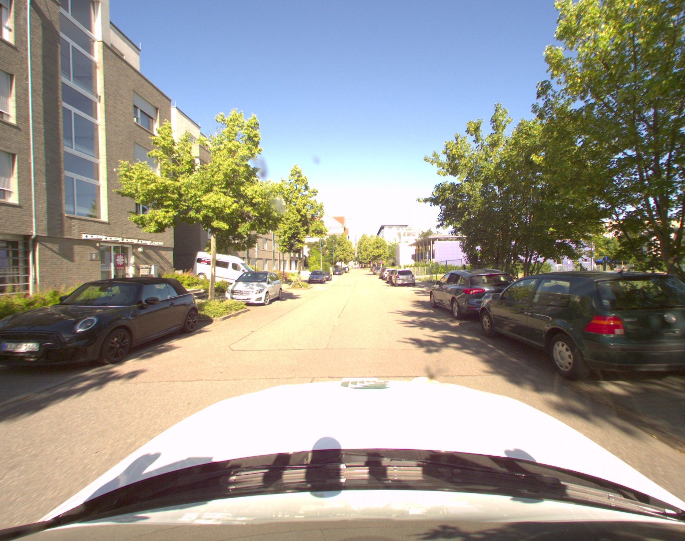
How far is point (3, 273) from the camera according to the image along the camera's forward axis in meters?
11.7

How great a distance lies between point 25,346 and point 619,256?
47.0 ft

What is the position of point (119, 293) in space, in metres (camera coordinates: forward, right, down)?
(7.32, -5.20, 0.54)

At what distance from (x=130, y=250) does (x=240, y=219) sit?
32.2ft

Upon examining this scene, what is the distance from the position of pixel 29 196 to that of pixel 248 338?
38.4ft

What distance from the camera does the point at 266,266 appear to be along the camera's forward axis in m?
46.5

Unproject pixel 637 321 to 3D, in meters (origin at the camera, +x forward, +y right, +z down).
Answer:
(3.30, 3.51, 0.60)

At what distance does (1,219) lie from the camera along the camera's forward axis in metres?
11.1

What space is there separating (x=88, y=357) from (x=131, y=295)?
94.5 inches

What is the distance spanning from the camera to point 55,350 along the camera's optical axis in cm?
486

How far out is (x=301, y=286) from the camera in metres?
25.4

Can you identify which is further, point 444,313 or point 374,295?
point 374,295

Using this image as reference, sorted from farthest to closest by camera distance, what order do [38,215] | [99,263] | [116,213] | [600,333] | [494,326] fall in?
[116,213]
[99,263]
[38,215]
[494,326]
[600,333]

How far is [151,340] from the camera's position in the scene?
647 centimetres

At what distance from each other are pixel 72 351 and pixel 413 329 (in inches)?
259

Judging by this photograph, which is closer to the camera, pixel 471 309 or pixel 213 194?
pixel 471 309

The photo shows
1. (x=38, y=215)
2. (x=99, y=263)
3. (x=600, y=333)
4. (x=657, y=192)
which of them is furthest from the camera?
(x=99, y=263)

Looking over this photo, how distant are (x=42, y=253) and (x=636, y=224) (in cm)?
2073

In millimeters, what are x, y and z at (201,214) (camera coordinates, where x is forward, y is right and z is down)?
(10268, -4678, -1879)

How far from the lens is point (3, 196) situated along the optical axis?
11.6m

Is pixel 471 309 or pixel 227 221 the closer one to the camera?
pixel 471 309

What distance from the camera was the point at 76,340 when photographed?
16.4ft

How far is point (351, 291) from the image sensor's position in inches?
828
